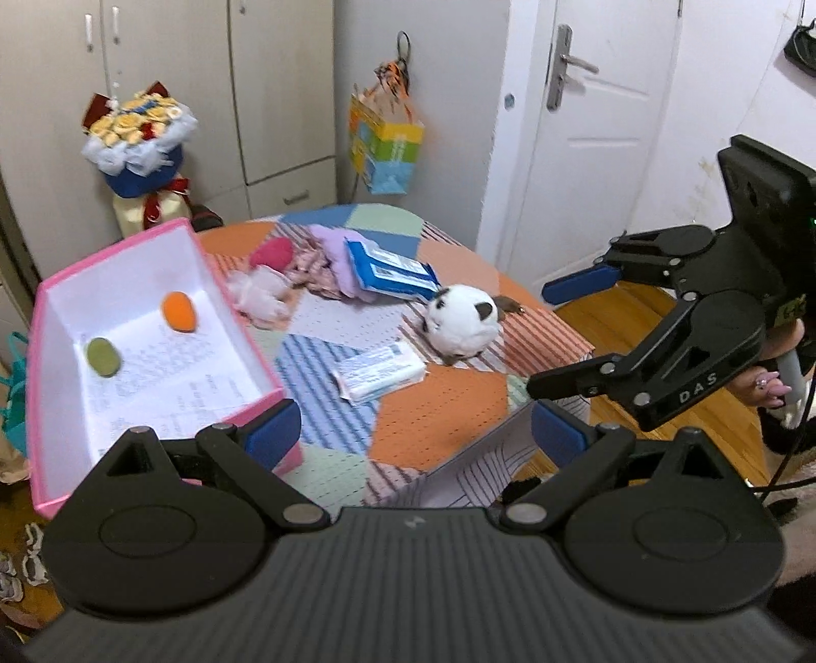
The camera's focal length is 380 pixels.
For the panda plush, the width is 3.0 inches.
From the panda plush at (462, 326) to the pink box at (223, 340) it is 10.1 inches.
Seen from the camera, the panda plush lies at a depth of 14.3 inches.
